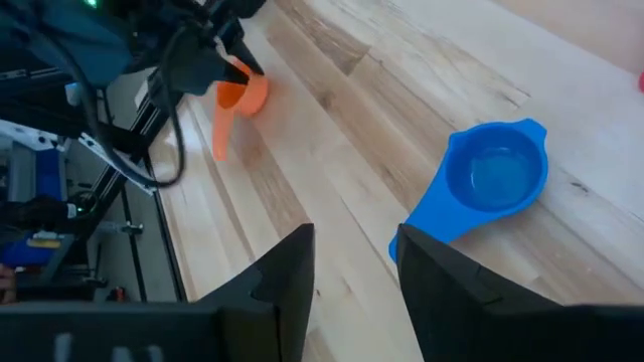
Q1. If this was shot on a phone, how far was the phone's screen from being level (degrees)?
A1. 40°.

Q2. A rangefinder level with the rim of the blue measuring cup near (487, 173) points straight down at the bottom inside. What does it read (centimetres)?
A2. 2.9 cm.

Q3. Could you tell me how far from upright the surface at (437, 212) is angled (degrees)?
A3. 85°.

